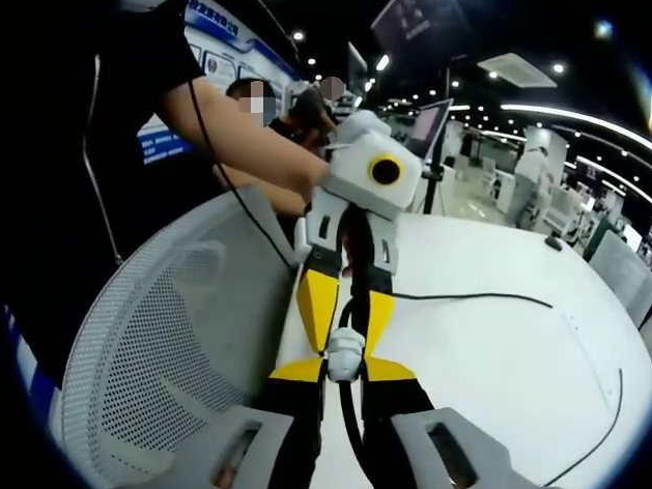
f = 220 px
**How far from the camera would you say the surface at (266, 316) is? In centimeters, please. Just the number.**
29

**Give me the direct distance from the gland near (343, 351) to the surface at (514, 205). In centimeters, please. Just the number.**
393

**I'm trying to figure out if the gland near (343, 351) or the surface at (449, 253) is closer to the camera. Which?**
gland near (343, 351)

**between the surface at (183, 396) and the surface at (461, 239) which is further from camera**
surface at (461, 239)

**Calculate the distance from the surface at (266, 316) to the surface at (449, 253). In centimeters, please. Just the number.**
42

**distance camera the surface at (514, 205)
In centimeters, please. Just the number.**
252

